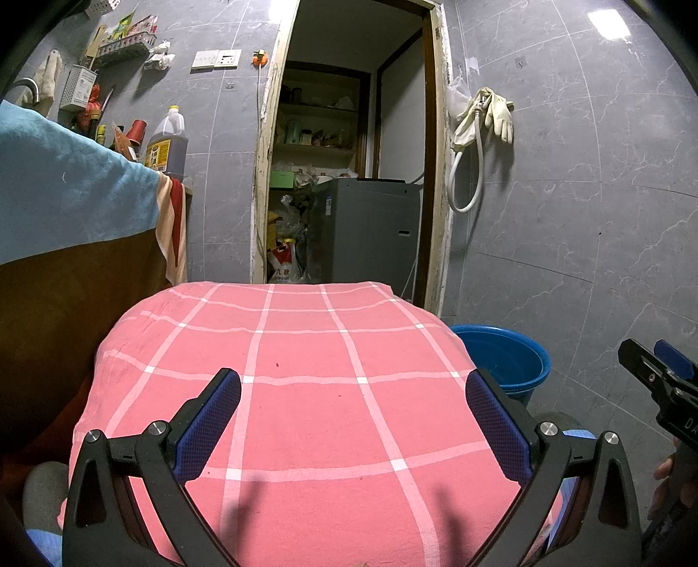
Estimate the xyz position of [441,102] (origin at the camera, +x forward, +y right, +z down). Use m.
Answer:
(0.904, 0.396, -0.839)

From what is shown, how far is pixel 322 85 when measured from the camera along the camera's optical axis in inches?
70.76

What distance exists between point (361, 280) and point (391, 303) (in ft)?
3.077

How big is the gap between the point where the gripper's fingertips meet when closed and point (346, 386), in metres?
0.112

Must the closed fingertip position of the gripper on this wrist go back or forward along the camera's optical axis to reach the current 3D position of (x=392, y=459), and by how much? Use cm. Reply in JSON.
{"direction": "forward", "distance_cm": 2.3}

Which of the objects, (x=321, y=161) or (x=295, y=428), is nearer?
(x=295, y=428)

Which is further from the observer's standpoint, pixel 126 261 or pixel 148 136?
pixel 148 136

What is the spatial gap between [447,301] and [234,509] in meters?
1.140

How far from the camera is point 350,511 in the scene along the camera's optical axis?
11.4 cm

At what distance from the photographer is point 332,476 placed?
0.137 metres

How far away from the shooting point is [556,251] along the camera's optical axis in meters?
0.651

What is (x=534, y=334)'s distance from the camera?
74.2cm

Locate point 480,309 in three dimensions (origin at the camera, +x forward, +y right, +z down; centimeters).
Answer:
(100.0, 52.9, 6.0)

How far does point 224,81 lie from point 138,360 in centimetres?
90.9

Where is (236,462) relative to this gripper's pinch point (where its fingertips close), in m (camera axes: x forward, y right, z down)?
(0.005, -0.074, 0.074)

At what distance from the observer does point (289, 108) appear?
5.818 ft

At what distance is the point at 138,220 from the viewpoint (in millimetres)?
343

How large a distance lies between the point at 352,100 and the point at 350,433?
98.51 inches

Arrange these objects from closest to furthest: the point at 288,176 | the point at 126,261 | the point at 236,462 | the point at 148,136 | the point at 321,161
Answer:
1. the point at 236,462
2. the point at 126,261
3. the point at 148,136
4. the point at 288,176
5. the point at 321,161

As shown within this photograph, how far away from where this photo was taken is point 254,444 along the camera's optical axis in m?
0.154

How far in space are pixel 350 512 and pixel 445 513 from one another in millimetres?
56

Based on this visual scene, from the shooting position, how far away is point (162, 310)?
0.307 m

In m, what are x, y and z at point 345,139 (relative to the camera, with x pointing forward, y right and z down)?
(1.990, -0.044, -1.305)

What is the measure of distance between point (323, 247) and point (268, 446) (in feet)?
4.311

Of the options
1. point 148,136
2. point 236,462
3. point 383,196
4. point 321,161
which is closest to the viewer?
point 236,462

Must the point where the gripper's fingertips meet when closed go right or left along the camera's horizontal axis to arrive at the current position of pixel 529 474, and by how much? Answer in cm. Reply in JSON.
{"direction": "right", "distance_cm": 5.2}

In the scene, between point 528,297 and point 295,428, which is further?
point 528,297
